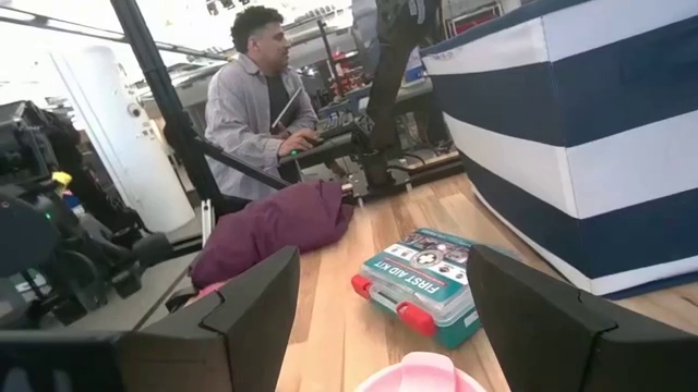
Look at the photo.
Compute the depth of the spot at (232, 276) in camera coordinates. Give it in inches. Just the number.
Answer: 24.5
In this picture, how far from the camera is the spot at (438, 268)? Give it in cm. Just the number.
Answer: 35.9
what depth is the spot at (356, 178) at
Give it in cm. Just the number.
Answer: 82.7
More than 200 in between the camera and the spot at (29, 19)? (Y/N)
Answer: N
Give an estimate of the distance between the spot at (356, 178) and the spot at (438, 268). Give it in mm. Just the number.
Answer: 488
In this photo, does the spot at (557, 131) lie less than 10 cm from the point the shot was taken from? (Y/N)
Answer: N
